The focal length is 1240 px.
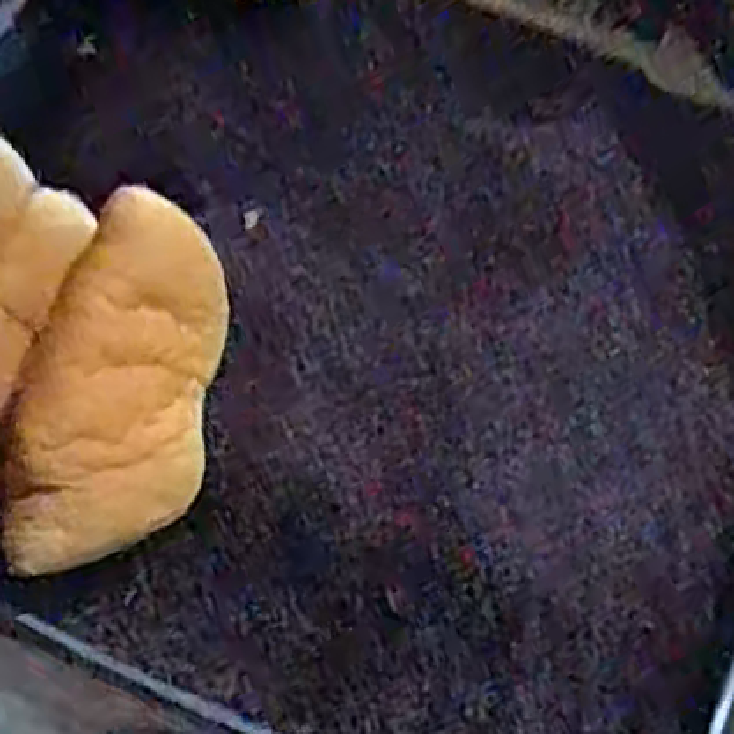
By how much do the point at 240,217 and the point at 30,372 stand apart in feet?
0.514

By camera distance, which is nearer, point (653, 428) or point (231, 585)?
point (231, 585)

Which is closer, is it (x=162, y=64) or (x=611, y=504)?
(x=611, y=504)

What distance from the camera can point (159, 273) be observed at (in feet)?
1.590

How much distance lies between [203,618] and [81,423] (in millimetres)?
100

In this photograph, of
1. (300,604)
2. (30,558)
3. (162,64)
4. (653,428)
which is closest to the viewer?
(30,558)

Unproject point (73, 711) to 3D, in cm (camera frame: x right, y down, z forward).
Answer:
(-12.1, 14.2, 49.6)

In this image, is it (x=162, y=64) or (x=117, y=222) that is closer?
(x=117, y=222)

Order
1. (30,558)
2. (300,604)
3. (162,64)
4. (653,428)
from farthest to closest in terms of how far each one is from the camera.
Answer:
(162,64) > (653,428) > (300,604) > (30,558)

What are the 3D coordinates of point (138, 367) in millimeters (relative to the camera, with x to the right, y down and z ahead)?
(-89, 0, 478)

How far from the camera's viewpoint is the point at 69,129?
2.239 feet

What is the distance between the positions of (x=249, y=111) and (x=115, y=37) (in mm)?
80

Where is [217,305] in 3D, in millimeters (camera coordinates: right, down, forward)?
(-62, -26, 514)

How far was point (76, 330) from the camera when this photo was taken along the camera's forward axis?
46.5cm

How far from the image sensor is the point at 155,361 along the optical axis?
1.598ft

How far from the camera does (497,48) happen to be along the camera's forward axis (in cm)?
60.6

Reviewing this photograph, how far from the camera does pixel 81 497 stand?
0.457 m

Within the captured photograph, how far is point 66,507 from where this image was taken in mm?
452

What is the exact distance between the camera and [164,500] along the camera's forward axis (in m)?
0.481

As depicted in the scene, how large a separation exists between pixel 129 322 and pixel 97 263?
0.026 metres

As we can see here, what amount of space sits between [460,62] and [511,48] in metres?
0.025

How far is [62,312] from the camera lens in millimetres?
468
